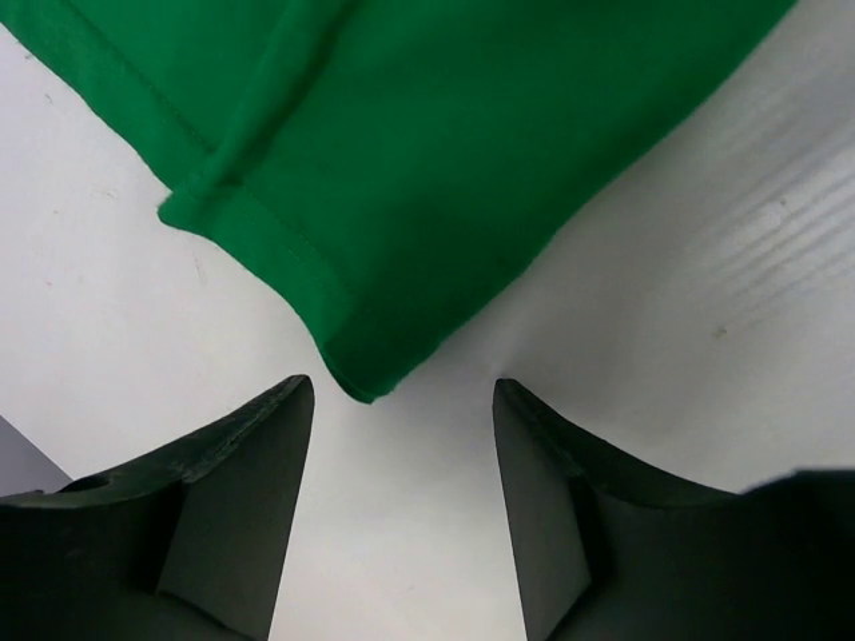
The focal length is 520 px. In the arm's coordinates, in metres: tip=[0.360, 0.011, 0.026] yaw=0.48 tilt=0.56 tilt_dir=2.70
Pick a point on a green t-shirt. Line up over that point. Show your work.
Green t-shirt: at (384, 154)
Spot straight below the gripper: (404, 385)
Error right in the picture: about -0.005 m
Error up in the picture: about 0.064 m
Picture right, in the arm's axes = (cos(yaw), sin(yaw)) = (cos(0.48), sin(0.48)) = (0.887, 0.462)
Picture up, in the arm's axes = (-sin(yaw), cos(yaw)) = (-0.462, 0.887)
Move = error right * picture right + error up * picture up = -0.005 * (0.887, 0.462) + 0.064 * (-0.462, 0.887) = (-0.034, 0.054) m
Goal = tip + move = (0.360, 0.011) + (-0.034, 0.054) = (0.326, 0.065) m
Length of the move = sqrt((-0.034)^2 + 0.054^2) = 0.064 m
Lined up to begin with (within 0.02 m)? 0.064 >= 0.02, so no
